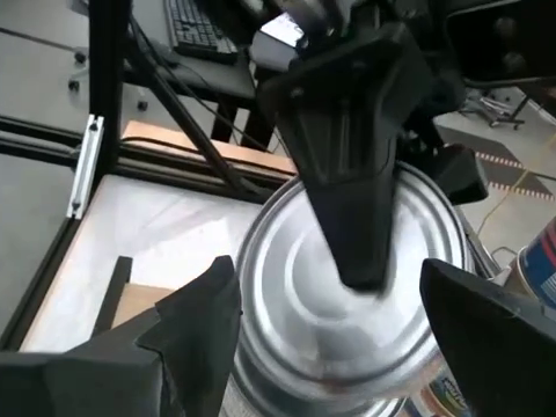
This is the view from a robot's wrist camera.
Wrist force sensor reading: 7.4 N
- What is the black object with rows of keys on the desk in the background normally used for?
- Typing on a computer
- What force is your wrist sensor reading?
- My wrist force sensor is reading 7.4 N.
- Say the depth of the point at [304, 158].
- 14.2 centimeters
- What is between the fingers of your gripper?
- A round, silver metal can is between my gripper's fingers.
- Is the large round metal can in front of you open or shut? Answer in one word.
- Shut
